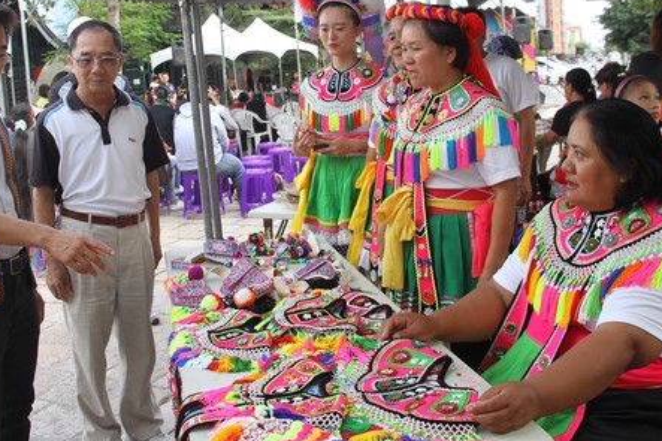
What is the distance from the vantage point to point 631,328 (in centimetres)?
153

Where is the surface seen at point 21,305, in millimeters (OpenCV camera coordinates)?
(-1072, 295, 2295)

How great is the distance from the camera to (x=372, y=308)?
2050 millimetres

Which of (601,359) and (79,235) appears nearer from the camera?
(601,359)

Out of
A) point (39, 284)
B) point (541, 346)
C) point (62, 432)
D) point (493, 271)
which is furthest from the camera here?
point (39, 284)

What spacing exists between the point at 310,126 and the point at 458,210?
109 cm

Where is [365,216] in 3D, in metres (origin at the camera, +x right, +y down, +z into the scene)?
(0.16, -0.02, 3.08)

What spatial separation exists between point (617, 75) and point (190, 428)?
16.9 ft

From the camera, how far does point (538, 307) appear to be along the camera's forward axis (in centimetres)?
181

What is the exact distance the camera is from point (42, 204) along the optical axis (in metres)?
2.67

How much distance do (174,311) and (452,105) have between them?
1.21 meters

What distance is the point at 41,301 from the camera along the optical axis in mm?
2553

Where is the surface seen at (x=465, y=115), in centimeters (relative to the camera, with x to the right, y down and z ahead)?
(47, -37, 236)

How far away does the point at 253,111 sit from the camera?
38.5 feet

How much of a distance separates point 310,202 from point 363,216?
40cm

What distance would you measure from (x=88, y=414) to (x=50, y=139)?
115 cm

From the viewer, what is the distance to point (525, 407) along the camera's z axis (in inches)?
55.8

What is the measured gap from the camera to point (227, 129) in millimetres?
9859

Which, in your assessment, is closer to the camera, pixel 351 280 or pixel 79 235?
pixel 79 235

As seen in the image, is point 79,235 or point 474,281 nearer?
point 79,235

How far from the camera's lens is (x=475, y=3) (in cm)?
819

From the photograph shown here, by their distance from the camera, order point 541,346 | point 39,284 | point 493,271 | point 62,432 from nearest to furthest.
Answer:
point 541,346 < point 493,271 < point 62,432 < point 39,284

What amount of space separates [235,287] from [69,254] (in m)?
0.59
